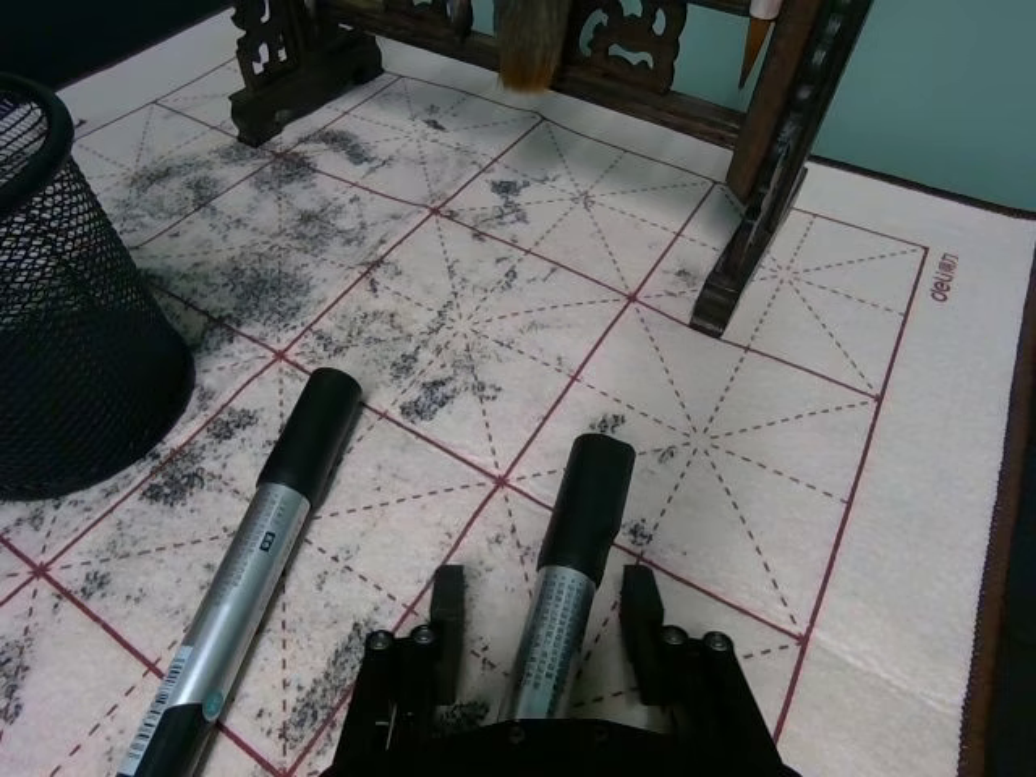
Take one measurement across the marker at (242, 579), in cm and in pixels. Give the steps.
Actual span: about 1.6 cm
Edge pixels: (219, 569), (270, 593)
Span in pixels = sqrt((270 - 219)^2 + (593 - 569)^2) = 56 px
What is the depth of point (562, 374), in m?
0.238
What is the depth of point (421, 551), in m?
0.196
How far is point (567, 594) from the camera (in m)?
0.172
